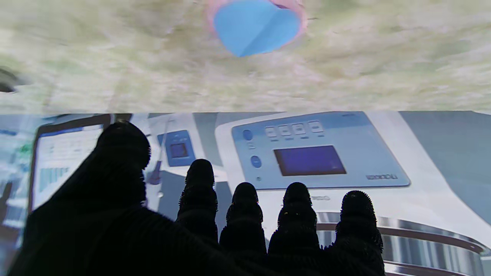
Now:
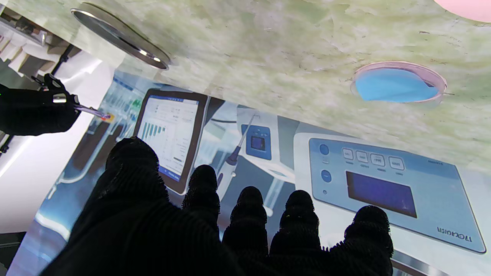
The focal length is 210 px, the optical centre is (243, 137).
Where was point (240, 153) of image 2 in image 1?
[162, 168]
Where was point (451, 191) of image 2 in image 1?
[368, 137]
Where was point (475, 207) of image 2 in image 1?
[391, 145]
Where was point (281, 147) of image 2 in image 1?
[204, 147]
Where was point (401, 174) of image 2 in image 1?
[322, 135]
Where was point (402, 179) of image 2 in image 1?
[324, 140]
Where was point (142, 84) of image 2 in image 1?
[29, 123]
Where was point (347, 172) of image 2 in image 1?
[275, 151]
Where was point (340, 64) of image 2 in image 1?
[185, 12]
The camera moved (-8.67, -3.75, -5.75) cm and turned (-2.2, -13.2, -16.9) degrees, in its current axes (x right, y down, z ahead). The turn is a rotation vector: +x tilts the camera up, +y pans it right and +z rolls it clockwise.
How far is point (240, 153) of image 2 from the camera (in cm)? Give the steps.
In image 1: (162, 168)
Lens distortion: small
With the camera's turn undone = (162, 168) rotated by (2.2, 13.2, 16.9) degrees = (210, 142)
Disparity in x = 210 − 240 = -30 px
Pixels from centre = 210 − 243 = -33 px
Depth = (focal length × move right − pixels from centre × move ahead) ÷ disparity = (210 × (-8.67) − (-33) × (-5.75)) ÷ (-30) = (-1820.7 − 189.75) ÷ (-30) = -2010.45 ÷ (-30) = 67.0 cm
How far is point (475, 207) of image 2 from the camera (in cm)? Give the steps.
In image 1: (391, 145)
Lens distortion: too large to triangulate
Depth ≈ 41.1 cm
